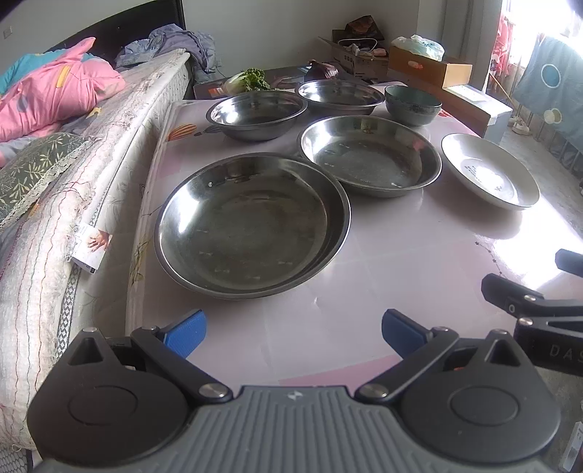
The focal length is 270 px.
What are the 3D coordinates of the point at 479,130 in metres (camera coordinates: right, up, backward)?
(0.729, 0.466, -0.812)

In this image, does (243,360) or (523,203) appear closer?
(243,360)

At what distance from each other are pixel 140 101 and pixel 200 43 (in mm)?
1014

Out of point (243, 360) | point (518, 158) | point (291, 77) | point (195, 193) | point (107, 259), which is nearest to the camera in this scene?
point (243, 360)

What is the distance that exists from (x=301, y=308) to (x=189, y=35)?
65.49 inches

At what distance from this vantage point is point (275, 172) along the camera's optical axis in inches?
12.27

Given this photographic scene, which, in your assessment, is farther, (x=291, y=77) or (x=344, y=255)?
(x=291, y=77)

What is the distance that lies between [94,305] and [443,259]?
17.00 inches

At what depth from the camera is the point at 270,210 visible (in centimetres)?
30.1

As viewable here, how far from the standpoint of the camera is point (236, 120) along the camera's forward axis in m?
0.43

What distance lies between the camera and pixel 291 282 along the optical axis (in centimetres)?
20.8

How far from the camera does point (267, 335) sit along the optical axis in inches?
8.49

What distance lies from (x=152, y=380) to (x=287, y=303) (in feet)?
0.59

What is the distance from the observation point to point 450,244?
267mm

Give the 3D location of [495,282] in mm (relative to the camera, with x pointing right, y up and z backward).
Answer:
(126, -21, -136)

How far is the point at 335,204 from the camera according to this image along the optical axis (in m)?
0.27

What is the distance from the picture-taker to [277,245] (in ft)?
0.89

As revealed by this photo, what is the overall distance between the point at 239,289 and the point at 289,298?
0.04 m

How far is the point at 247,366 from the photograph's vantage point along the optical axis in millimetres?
200

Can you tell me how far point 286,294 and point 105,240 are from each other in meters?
0.26

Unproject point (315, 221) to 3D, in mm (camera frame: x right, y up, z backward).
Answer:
(21, 28, -281)

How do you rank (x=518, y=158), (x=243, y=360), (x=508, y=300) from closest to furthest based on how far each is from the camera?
(x=508, y=300) < (x=243, y=360) < (x=518, y=158)
